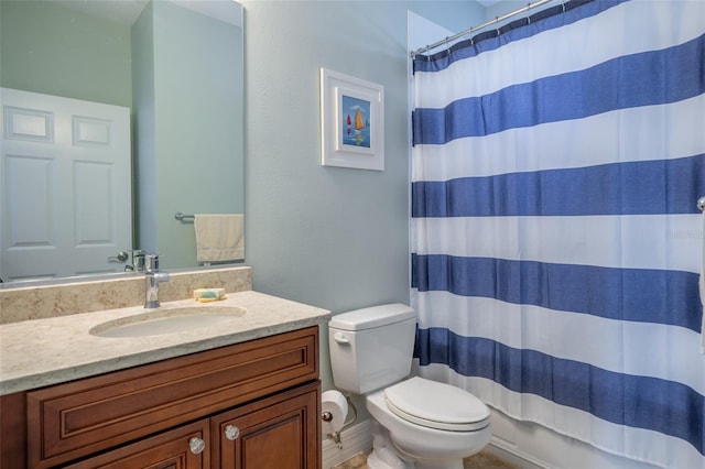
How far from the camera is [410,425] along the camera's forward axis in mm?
1457

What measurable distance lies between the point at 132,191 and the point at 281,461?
0.98 m

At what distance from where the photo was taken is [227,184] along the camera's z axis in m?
1.48

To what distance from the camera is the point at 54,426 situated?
726 mm

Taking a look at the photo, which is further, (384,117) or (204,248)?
(384,117)

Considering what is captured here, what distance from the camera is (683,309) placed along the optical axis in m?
1.28

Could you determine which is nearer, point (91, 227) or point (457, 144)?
point (91, 227)

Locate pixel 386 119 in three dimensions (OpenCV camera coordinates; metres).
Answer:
(0.18, -0.62, 2.03)

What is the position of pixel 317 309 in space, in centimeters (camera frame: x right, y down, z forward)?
(-11, 24, 119)

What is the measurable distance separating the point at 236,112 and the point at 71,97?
53cm

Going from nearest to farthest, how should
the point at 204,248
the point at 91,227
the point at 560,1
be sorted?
the point at 91,227 < the point at 204,248 < the point at 560,1

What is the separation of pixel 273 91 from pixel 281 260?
0.72m

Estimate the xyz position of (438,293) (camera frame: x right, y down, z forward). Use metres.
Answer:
(0.47, 0.32, 2.03)

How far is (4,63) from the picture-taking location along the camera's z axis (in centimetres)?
106

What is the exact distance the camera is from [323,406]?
159cm

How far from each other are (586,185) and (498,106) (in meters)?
0.55

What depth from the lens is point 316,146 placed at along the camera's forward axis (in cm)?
173

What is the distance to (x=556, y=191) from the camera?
1578 mm

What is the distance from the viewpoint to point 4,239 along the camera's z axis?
1071 millimetres

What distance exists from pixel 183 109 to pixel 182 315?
745 millimetres

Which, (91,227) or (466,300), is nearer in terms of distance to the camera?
(91,227)

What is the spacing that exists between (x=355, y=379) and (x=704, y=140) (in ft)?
5.07

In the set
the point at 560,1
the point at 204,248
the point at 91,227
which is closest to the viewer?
the point at 91,227
